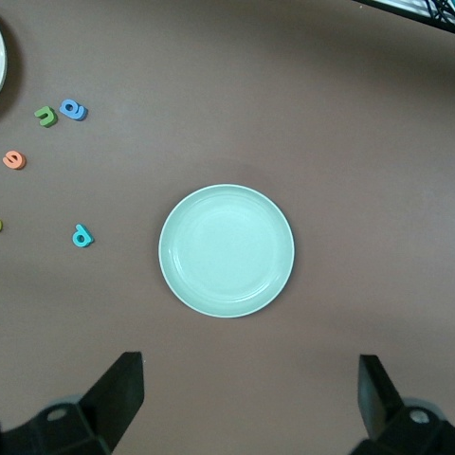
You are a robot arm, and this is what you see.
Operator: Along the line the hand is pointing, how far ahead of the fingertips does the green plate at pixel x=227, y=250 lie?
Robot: 40 cm
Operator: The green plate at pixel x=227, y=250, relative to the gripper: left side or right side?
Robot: Left
